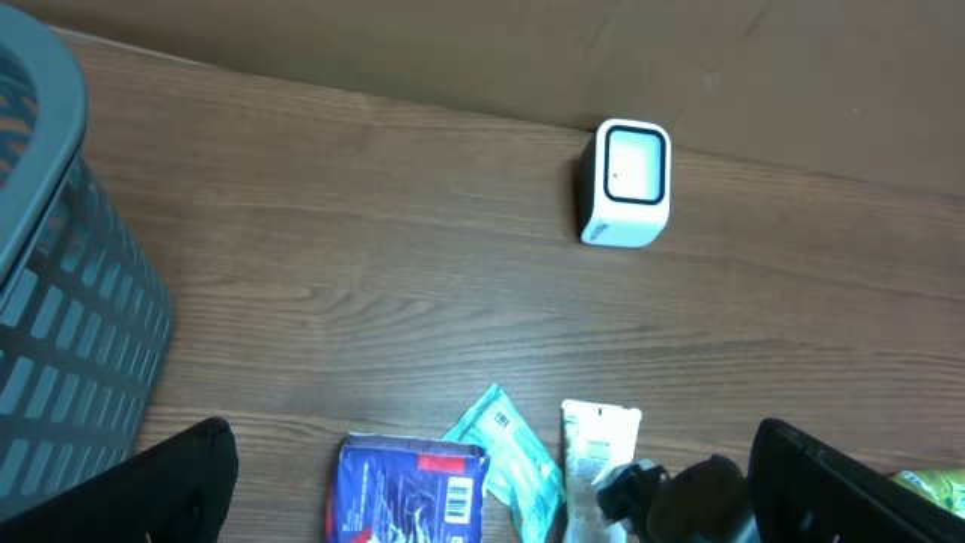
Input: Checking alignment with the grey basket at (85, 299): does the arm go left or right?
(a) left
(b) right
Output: a
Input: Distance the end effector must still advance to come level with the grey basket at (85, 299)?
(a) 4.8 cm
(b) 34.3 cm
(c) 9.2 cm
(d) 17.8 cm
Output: d
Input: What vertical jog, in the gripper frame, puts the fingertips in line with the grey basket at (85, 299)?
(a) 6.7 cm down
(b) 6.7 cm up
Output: a
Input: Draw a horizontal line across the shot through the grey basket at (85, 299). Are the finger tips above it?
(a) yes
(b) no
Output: b
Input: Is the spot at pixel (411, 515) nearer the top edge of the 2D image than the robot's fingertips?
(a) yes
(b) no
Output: b
